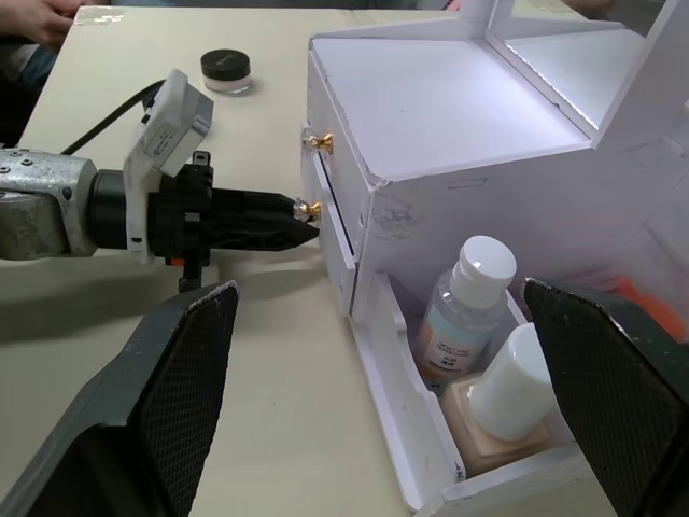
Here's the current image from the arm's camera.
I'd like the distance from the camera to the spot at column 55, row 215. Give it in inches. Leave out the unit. 9.3
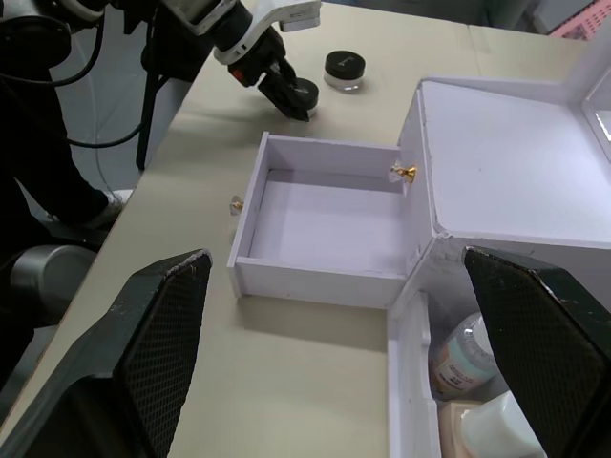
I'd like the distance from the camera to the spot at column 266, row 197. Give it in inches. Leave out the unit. 14.2
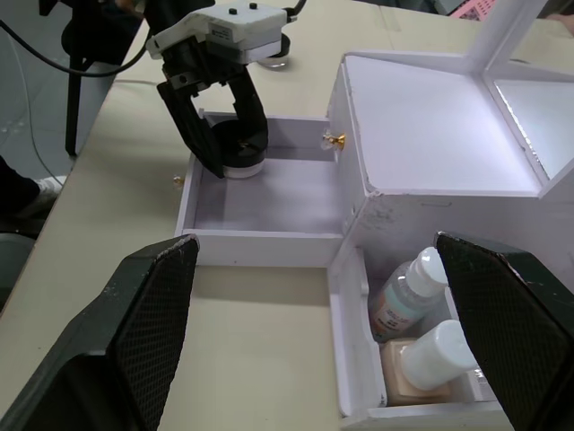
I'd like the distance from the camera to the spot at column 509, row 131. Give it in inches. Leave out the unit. 10.6
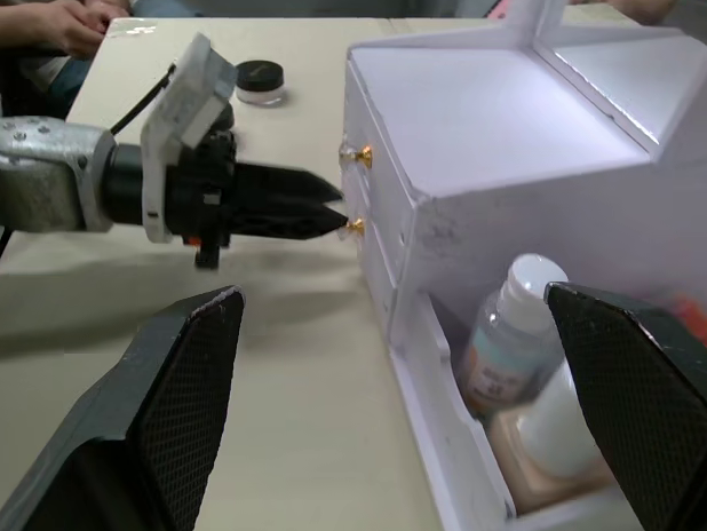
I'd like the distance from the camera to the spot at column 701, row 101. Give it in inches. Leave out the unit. 7.0
